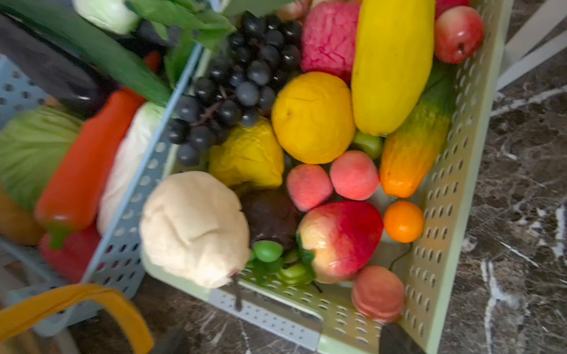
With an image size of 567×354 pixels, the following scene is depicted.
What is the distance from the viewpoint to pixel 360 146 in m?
0.238

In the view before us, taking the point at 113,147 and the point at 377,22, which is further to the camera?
the point at 113,147

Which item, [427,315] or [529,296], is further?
[529,296]

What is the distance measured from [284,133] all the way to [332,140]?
0.127ft

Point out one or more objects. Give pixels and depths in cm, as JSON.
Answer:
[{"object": "green basket", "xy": [442, 202], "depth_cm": 19.8}, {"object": "food", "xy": [313, 117], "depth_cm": 20.9}, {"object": "flat peach-coloured disc", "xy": [377, 292], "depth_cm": 20.8}, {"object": "small orange fruit", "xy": [403, 222], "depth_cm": 22.1}, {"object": "red-and-cream fruit", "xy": [339, 237], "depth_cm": 21.2}, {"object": "long yellow fruit", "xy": [395, 36], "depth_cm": 18.4}]

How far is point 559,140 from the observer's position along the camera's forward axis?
0.235m

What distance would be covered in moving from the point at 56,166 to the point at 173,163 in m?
0.120

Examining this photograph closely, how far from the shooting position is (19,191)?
24.4cm

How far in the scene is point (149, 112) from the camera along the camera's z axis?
0.808 ft

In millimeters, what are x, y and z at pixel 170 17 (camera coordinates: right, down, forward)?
(-87, -115, 215)

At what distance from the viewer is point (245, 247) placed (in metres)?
0.176

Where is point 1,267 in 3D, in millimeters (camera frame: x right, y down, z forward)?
(-258, 77, 252)

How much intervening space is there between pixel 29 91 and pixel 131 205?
0.209 metres

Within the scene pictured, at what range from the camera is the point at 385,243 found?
9.63 inches

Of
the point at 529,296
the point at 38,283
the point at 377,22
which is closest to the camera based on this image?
the point at 377,22

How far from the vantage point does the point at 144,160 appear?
0.221 meters

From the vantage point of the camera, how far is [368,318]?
21.9 centimetres

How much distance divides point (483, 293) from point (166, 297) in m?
0.295
